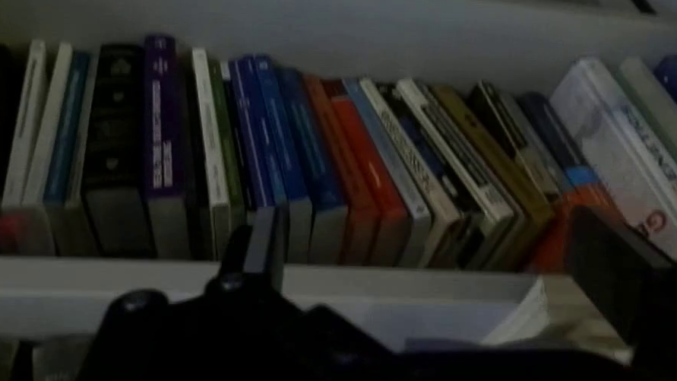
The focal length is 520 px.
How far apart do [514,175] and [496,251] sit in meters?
0.093

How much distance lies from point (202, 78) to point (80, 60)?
15.2cm

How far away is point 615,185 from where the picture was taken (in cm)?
63.5

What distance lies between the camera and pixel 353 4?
1.969 ft

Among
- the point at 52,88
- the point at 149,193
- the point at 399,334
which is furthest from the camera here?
the point at 52,88

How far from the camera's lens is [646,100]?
0.659m

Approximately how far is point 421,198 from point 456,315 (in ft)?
0.772

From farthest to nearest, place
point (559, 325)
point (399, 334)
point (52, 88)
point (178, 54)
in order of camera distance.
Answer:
point (178, 54) > point (52, 88) > point (399, 334) > point (559, 325)

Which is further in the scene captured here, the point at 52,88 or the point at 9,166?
the point at 52,88

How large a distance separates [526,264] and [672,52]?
0.350m

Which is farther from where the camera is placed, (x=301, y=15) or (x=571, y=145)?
(x=571, y=145)

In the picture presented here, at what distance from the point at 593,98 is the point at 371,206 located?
0.331m

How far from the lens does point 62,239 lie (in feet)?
1.701

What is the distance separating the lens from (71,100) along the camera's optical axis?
568 millimetres

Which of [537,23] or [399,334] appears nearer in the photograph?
[399,334]

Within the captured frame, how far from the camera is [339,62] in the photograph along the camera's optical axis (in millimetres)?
667

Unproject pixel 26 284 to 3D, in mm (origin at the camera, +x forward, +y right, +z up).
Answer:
(302, -182, -55)

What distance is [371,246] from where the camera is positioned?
60.0cm

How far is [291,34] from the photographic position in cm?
62.6

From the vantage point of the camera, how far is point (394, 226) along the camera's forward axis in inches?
22.77

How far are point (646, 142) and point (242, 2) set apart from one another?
0.492m

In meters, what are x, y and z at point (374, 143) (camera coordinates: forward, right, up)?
(0.629, 0.043, 0.057)

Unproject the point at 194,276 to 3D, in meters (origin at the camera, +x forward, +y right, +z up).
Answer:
(0.326, -0.090, -0.053)
